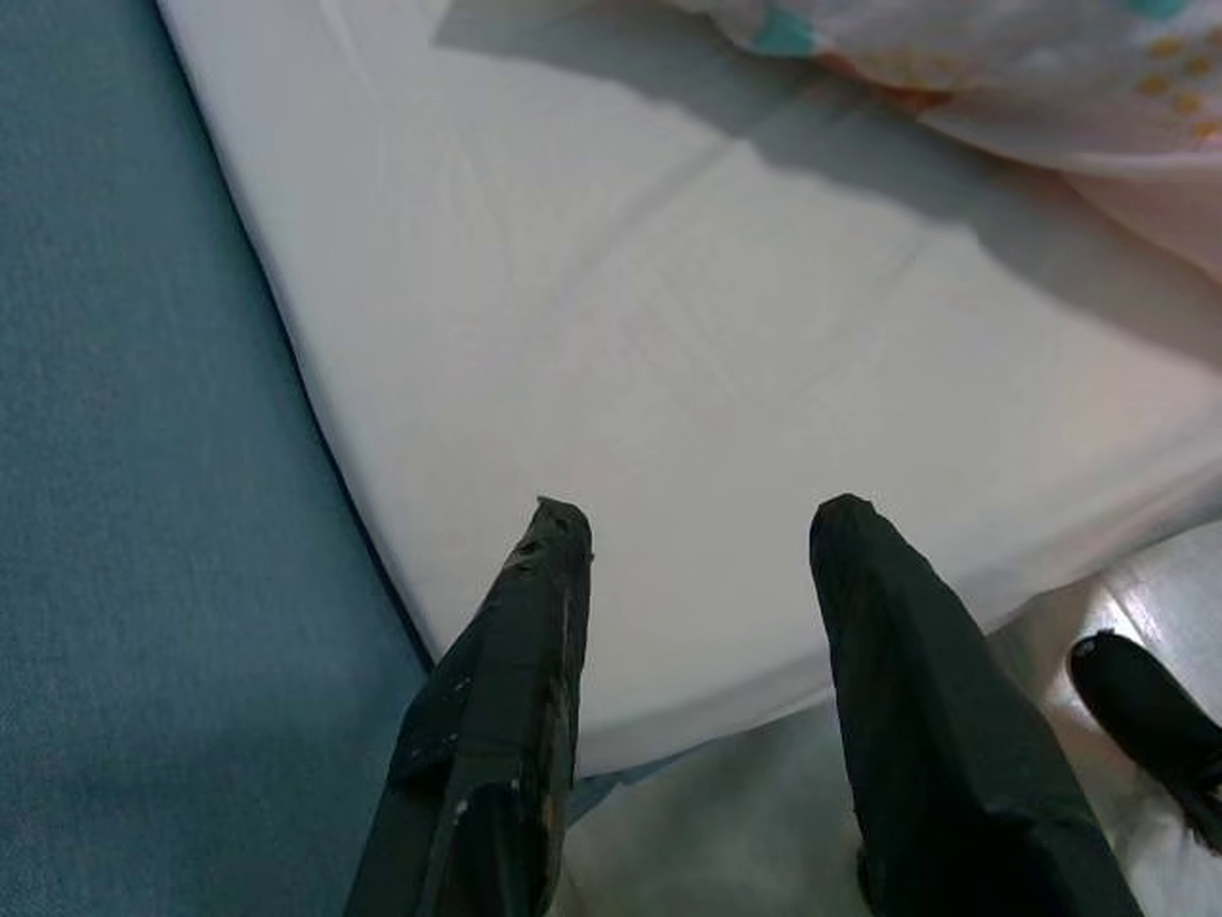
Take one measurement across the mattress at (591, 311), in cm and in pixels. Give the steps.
Real size: about 32.6 cm
Edges: (320, 416), (990, 159)
Apparent size = sqrt((990 - 320)^2 + (416 - 159)^2) = 718 px
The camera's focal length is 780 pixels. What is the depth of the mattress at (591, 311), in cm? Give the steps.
Distance = focal length * real size / apparent size = 780 * 32.6 / 718 = 35.4 cm
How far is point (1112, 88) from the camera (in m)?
0.279
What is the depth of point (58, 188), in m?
0.284
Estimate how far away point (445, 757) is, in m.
0.065
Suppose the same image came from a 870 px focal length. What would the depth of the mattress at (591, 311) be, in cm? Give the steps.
Distance = focal length * real size / apparent size = 870 * 32.6 / 718 = 39.5 cm
